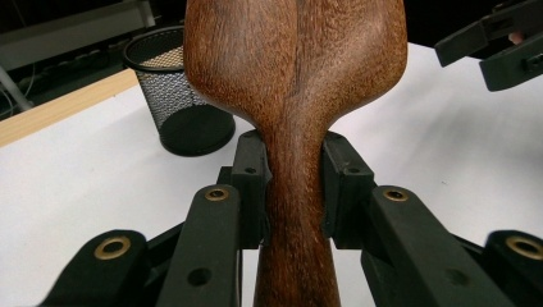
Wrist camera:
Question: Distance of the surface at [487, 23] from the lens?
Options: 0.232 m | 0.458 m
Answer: 0.232 m

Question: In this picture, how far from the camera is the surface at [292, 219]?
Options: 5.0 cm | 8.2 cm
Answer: 8.2 cm

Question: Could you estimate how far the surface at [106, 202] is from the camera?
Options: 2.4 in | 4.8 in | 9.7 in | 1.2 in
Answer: 9.7 in

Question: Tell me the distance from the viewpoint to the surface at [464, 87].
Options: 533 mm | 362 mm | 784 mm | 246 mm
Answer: 362 mm

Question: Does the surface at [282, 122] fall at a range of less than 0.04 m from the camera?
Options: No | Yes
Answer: No

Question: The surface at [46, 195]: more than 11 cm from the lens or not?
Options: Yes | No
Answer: Yes

